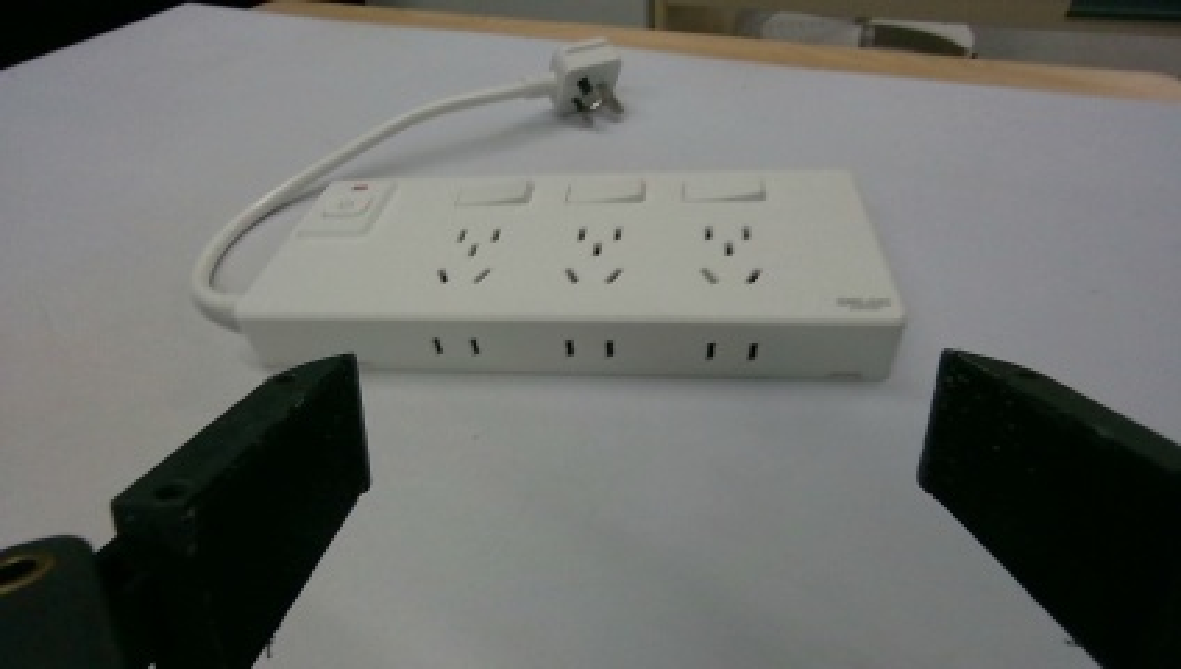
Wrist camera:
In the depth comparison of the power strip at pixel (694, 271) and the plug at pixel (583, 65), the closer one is the power strip.
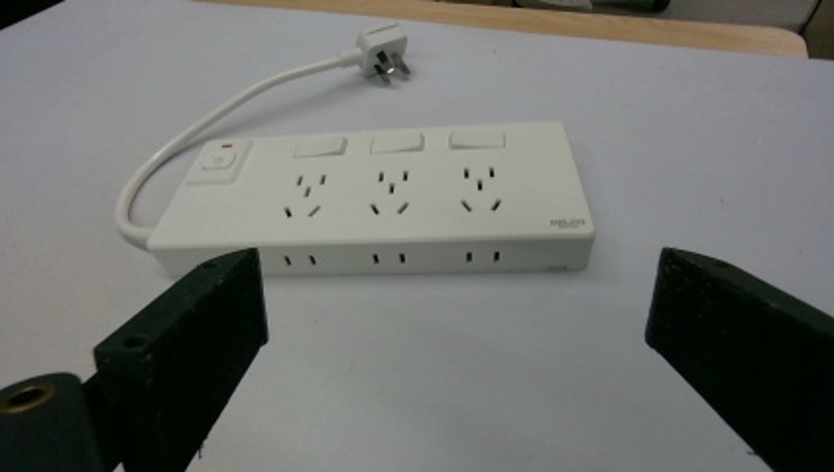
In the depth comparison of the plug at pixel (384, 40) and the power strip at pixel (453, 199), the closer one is the power strip.
